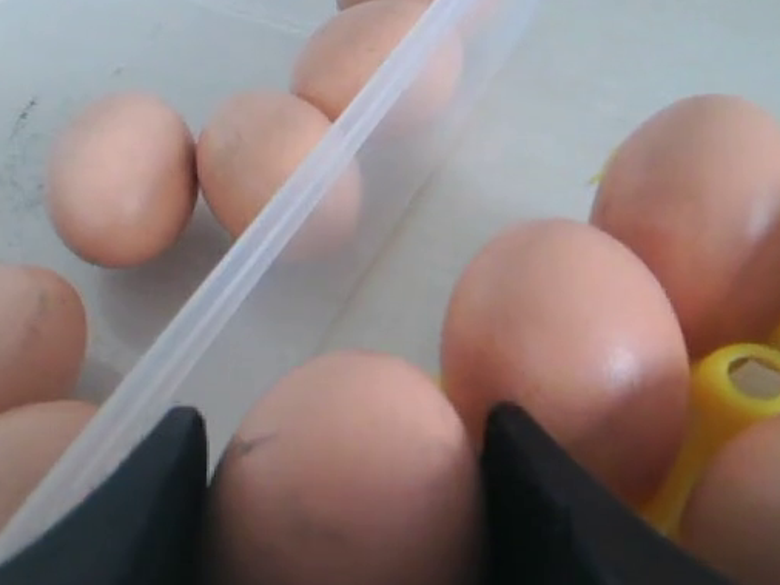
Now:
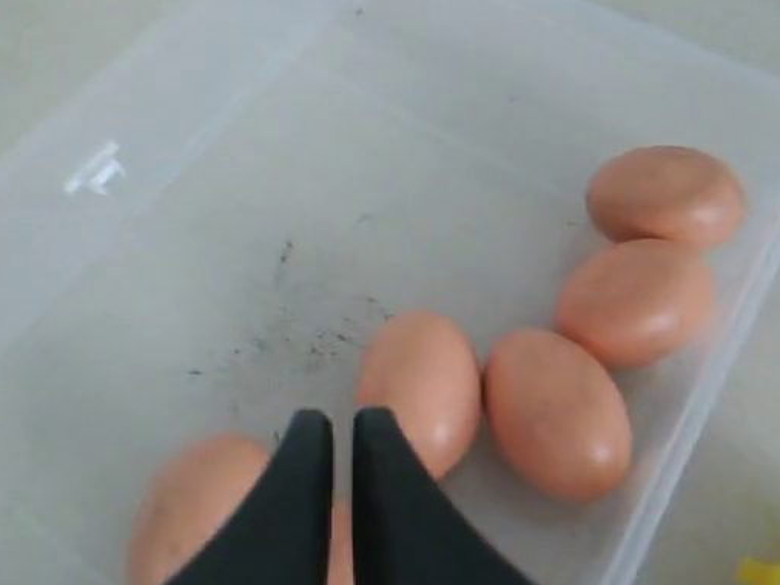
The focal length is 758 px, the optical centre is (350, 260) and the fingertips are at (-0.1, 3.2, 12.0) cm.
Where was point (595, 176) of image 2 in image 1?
out of view
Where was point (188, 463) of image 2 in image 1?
out of view
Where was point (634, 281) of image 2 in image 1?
[352, 24]
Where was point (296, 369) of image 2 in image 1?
[18, 205]
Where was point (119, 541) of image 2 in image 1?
out of view
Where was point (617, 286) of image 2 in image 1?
[334, 31]
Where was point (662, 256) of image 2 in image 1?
[385, 3]
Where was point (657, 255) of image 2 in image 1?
[381, 3]
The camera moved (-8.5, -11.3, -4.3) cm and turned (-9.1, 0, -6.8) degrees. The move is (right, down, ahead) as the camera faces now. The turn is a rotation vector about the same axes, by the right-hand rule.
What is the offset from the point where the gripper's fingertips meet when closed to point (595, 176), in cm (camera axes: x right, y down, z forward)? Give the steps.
Match in image 1: out of view, so can't triangulate
Depth by eye ≈ 30.0 cm
Right of the camera = (x - centre x) × depth / focal length = (595 - 350) × 30.0 / 758 = 9.7 cm
Down from the camera = (y - centre y) × depth / focal length = (176 - 260) × 30.0 / 758 = -3.3 cm
From the fingertips = (right, down, depth) - fingertips = (9.7, -3.3, 30.0) - (-0.1, 3.2, 12.0) = (9.8, -6.5, 18.0) cm
Would the fingertips close on that exact spot? no
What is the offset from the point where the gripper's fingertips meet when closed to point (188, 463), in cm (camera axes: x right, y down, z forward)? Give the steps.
Match in image 1: out of view, so can't triangulate
Depth by eye ≈ 23.7 cm
Right of the camera = (x - centre x) × depth / focal length = (188 - 350) × 23.7 / 758 = -5.1 cm
Down from the camera = (y - centre y) × depth / focal length = (463 - 260) × 23.7 / 758 = 6.3 cm
From the fingertips = (right, down, depth) - fingertips = (-5.1, 6.3, 23.7) - (-0.1, 3.2, 12.0) = (-5.0, 3.1, 11.7) cm
Would the fingertips close on that exact spot? no
